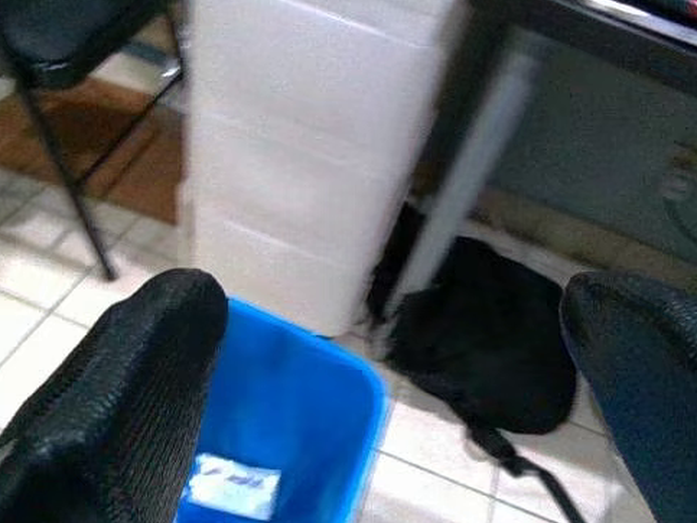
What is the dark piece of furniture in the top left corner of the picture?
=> A black chair
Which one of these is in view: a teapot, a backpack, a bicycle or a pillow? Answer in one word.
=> Backpack
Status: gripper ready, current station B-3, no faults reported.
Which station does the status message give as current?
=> Station B-3
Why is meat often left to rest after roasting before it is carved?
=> Resting lets the juices settle back through the meat, so less is lost when it is cut.
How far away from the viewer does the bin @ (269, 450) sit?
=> 0.796m
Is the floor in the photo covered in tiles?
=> Yes, it is tiled.
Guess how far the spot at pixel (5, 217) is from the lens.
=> 1.057m
